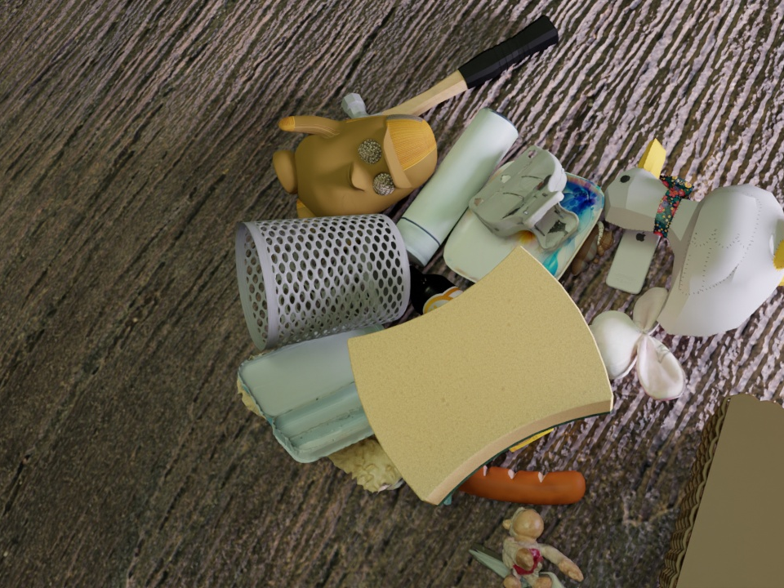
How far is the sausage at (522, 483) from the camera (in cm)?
89.5
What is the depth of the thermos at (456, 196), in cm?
102.2
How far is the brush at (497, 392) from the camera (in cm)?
81.6
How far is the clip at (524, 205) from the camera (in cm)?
95.4
